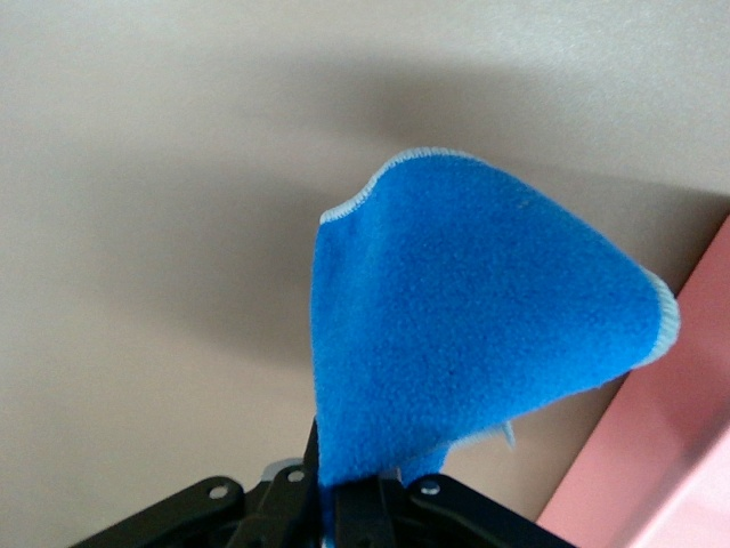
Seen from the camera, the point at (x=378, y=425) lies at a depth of 11.7 centimetres.
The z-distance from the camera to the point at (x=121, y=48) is 27.8 centimetres.
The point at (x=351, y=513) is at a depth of 9.4 centimetres.
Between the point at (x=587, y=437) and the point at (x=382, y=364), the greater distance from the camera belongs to the point at (x=587, y=437).
